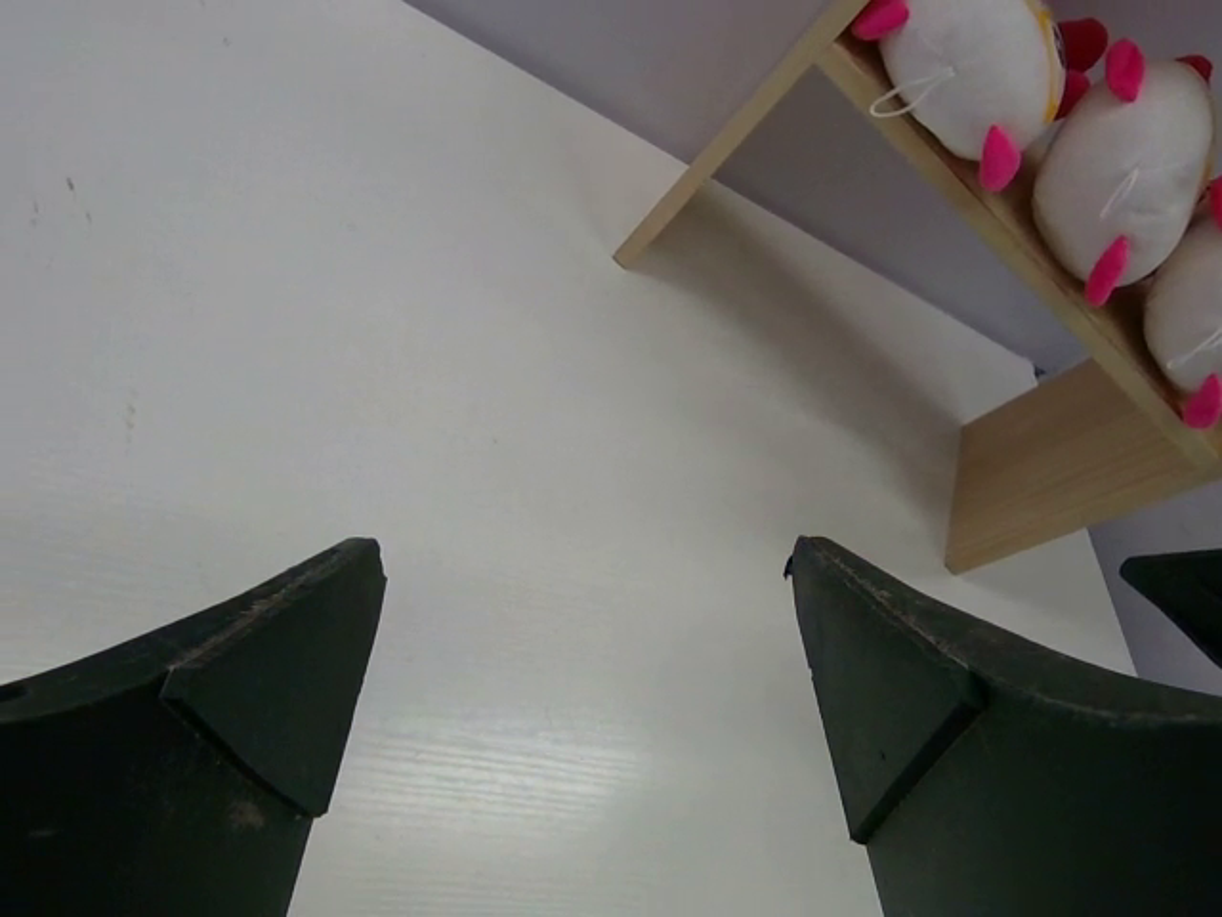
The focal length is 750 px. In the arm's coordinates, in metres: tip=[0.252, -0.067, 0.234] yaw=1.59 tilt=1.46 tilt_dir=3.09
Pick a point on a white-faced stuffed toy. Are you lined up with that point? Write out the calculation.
White-faced stuffed toy: at (1121, 176)
Where the gripper would land if it went straight down: (315, 750)
Error right in the image ~ 0.301 m
Error up in the image ~ 0.275 m
Image right, in the arm's axes = (cos(yaw), sin(yaw)) = (cos(1.59), sin(1.59)) = (-0.019, 1.000)
Image up, in the arm's axes = (-sin(yaw), cos(yaw)) = (-1.000, -0.019)
Move = error right * image right + error up * image up = 0.301 * (-0.019, 1.000) + 0.275 * (-1.000, -0.019) = (-0.281, 0.296) m
Goal = tip + move = (0.252, -0.067) + (-0.281, 0.296) = (-0.029, 0.229) m
Length of the move = sqrt((-0.281)**2 + 0.296**2) = 0.408 m
Lined up (within 0.02 m)? 0.408 >= 0.02, so no
